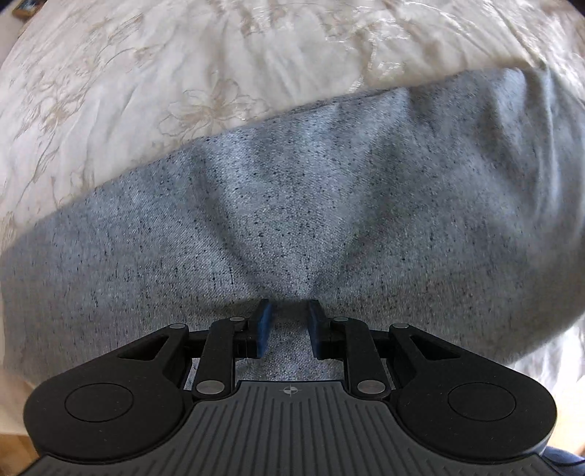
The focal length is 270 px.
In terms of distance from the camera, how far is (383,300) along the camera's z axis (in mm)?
136

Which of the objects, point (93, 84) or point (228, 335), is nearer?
point (228, 335)

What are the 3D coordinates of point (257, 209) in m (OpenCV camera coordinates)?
(-0.018, -0.021, 0.155)

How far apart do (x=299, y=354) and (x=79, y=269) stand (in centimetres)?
17.2

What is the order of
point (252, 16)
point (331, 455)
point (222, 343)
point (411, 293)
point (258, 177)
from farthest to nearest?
point (252, 16)
point (258, 177)
point (411, 293)
point (222, 343)
point (331, 455)

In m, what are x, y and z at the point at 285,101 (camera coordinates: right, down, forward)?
(-0.003, -0.098, 0.167)

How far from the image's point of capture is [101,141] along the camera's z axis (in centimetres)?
18.5

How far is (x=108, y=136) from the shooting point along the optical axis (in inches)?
7.27

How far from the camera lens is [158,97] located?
7.22 inches

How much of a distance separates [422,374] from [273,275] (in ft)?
0.313

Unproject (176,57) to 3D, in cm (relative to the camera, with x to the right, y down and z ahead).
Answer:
(-10.2, -17.2, 18.9)

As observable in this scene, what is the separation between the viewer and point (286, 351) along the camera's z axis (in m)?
0.136

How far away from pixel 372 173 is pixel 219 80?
0.448 feet

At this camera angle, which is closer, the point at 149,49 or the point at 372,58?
the point at 372,58

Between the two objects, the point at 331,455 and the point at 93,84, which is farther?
the point at 93,84

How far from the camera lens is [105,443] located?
0.036 metres

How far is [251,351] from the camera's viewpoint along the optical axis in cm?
9.5

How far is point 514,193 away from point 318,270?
0.145 m

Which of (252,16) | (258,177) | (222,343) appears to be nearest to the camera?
(222,343)

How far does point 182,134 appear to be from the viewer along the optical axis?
173mm

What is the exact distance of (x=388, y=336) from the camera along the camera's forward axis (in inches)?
3.59

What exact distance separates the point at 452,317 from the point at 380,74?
170 millimetres

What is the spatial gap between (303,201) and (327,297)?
5.2 centimetres
